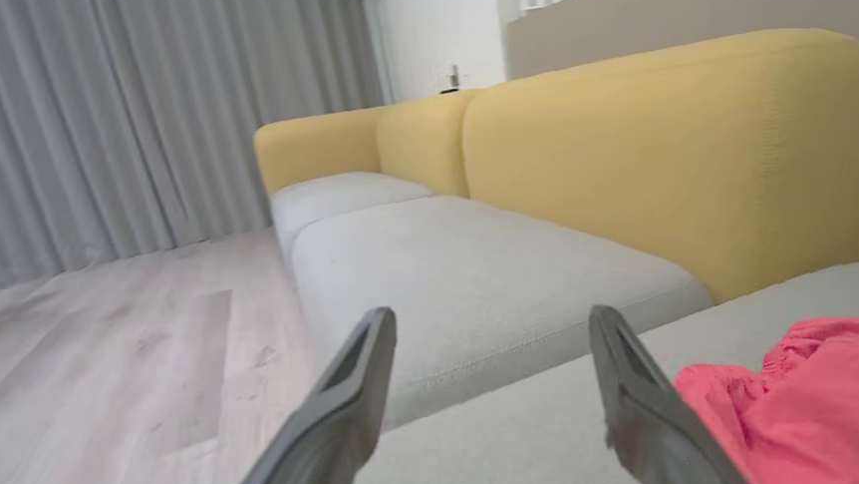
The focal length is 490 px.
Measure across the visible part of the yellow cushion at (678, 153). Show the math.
Real size: about 42.8 cm
Opposite edges: (659, 51), (704, 283)
Size in pixels = sqrt((704 - 659)^2 + (283 - 51)^2) = 236 px
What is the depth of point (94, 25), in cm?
269.9
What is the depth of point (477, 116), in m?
1.507
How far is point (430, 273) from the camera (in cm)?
83.4
